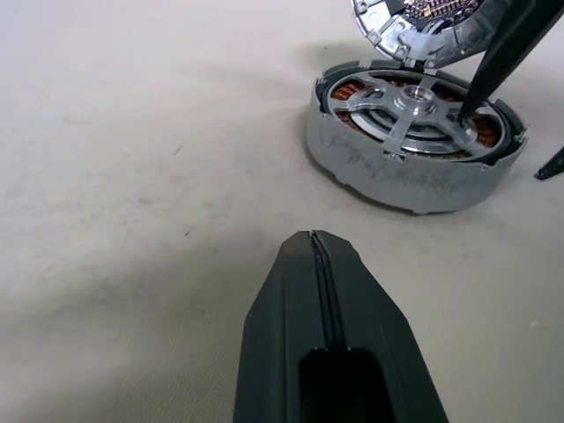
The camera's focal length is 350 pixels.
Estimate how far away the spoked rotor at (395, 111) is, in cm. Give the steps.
Real size ≈ 8.1 cm
Edge pixels: (324, 102), (506, 125)
Size in pixels = √((506 − 324)² + (125 − 102)²) = 183 px
Depth = focal length × real size ÷ size in pixels = 350 × 8.1 ÷ 183 = 15.5 cm
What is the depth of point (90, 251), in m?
0.12
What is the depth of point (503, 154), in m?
0.14
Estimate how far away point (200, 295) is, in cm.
11.0
